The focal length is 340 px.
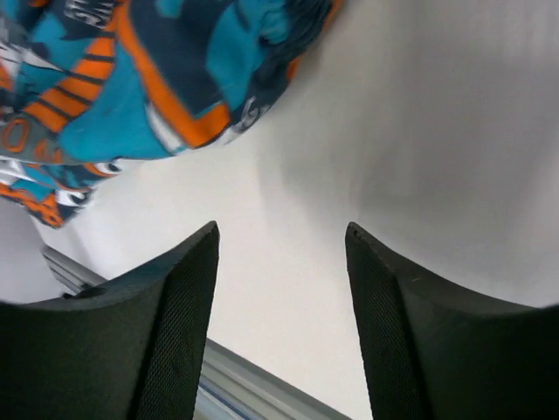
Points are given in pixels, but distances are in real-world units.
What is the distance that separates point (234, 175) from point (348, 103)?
0.290 ft

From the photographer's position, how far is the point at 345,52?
129mm

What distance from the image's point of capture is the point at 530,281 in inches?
4.47

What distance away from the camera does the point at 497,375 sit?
63mm

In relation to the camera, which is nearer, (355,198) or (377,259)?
(377,259)

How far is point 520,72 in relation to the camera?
9.6 cm

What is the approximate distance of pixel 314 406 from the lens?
22.3 cm

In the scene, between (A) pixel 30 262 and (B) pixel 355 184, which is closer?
(B) pixel 355 184

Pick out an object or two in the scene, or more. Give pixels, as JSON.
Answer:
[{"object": "shorts", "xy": [131, 87]}]

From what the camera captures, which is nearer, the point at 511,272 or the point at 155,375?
the point at 155,375

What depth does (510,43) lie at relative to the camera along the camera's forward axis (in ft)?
0.314

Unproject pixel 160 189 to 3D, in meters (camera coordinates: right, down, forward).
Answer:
(-0.097, -0.018, 0.269)

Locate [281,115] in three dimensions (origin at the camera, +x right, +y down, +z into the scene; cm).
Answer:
(-0.1, -4.6, 16.3)

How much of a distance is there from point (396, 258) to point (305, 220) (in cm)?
6.6

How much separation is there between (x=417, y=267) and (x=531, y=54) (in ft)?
0.227

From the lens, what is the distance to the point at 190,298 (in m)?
0.111

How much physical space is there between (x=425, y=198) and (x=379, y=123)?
0.108 feet

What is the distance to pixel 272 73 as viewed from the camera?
0.442ft
